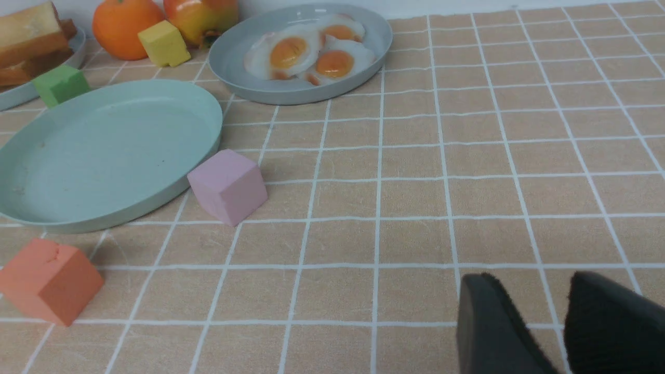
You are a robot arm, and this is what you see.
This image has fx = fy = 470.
Using the orange-red cube @ (52, 281) as the anchor, say whether the pink cube @ (225, 179) is right or left of it in the image.
(A) left
(B) right
(B)

In the camera view, which way is the orange-red cube @ (52, 281) from the glossy white-and-orange toy egg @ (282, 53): left or right?
(A) left
(B) right
(A)

The pink cube @ (225, 179) won't move. To reach it, does the glossy white-and-orange toy egg go up or down in the image?
(A) up
(B) down
(B)

When the glossy white-and-orange toy egg is moved over to the orange-red cube @ (52, 281), does it end up farther from the camera or closer to it?
(A) closer
(B) farther
(A)

Say whether the pink cube @ (225, 179) appears up or down from the orange-red cube @ (52, 281) in the image.
(A) up
(B) down
(A)

Does the pink cube @ (225, 179) have to move farther from or closer to the camera to get to the glossy white-and-orange toy egg?
(A) closer
(B) farther
(B)

